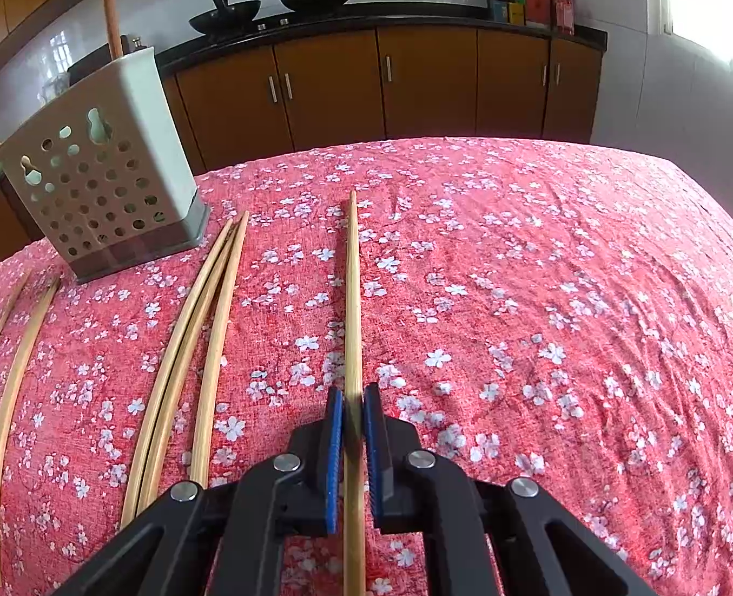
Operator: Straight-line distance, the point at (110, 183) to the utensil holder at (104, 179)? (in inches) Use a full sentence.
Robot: From the point at (110, 183) to the utensil holder at (104, 179) it is 0.2 inches.
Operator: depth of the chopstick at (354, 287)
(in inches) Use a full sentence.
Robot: From the viewpoint of this photo, the chopstick at (354, 287) is 6.6 inches away.
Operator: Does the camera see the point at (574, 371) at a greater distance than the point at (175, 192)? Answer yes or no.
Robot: no
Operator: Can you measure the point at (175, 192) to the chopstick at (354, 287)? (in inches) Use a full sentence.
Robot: From the point at (175, 192) to the chopstick at (354, 287) it is 5.4 inches.
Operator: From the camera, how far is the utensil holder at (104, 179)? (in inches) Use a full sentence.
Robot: By my estimate, the utensil holder at (104, 179) is 6.2 inches from the camera.
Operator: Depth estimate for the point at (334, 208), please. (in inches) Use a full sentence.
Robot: The distance between the camera and the point at (334, 208) comes out to 9.0 inches.
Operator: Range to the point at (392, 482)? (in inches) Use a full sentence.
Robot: The camera sees the point at (392, 482) at a depth of 2.8 inches.
